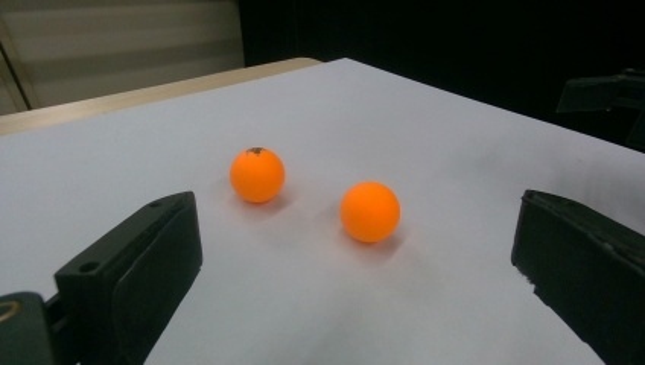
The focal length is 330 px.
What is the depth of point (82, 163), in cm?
26.8
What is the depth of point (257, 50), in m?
1.380
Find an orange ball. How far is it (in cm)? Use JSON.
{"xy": [256, 174], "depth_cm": 22.7}
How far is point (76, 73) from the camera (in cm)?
123.0
